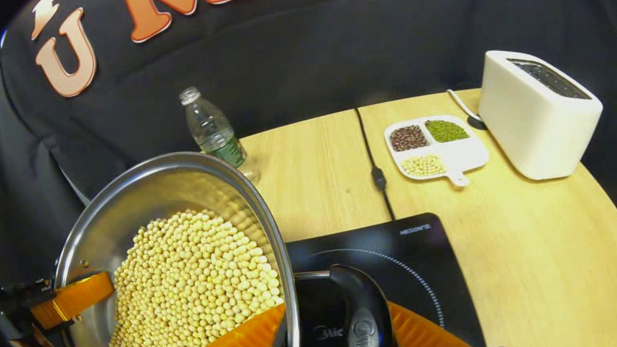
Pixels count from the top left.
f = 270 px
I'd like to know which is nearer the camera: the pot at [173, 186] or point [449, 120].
pot at [173, 186]

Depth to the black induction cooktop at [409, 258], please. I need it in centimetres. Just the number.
22.4

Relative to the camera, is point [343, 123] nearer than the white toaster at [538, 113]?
nope

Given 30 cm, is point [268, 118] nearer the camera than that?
nope

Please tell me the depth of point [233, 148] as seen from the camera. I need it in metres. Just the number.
0.412

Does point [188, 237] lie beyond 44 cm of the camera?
nope

